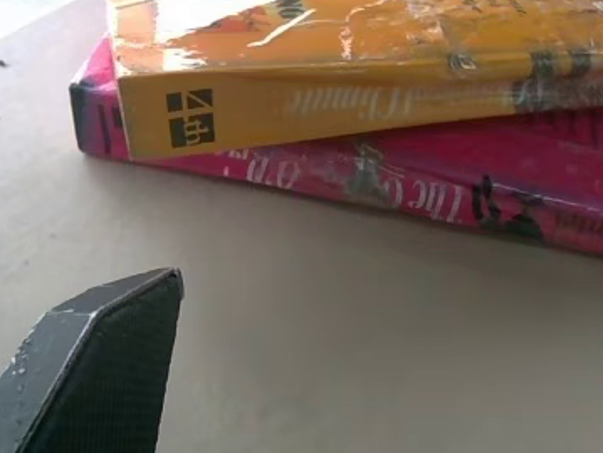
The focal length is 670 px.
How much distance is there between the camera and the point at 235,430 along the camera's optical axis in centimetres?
15.5

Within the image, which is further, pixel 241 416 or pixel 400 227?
pixel 400 227

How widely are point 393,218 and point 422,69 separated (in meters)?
0.048

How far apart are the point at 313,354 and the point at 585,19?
13.5 cm

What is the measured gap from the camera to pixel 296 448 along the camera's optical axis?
0.153m

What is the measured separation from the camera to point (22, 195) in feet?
0.659

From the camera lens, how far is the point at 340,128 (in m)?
0.184

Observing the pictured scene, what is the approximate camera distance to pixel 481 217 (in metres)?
0.196

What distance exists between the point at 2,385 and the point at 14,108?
7.13 inches

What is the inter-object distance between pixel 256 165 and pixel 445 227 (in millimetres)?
61

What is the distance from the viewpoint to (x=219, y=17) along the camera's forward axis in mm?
185

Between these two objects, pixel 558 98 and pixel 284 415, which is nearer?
pixel 284 415

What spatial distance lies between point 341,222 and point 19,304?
0.091 metres

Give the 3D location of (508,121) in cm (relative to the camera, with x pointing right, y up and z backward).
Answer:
(6.5, 3.3, -20.6)

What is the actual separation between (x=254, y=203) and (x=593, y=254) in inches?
4.18

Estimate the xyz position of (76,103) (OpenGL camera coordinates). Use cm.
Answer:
(-6.6, 3.6, -20.1)

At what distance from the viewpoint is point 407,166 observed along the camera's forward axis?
0.190m

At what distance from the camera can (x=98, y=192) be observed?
0.204 meters

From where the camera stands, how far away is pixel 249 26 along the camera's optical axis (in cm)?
18.4

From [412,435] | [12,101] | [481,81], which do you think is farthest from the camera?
[12,101]

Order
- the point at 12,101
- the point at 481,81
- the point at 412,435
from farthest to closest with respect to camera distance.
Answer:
1. the point at 12,101
2. the point at 481,81
3. the point at 412,435

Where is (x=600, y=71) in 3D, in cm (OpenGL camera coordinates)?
(9.0, 4.7, -19.4)

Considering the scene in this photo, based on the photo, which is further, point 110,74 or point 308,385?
point 110,74
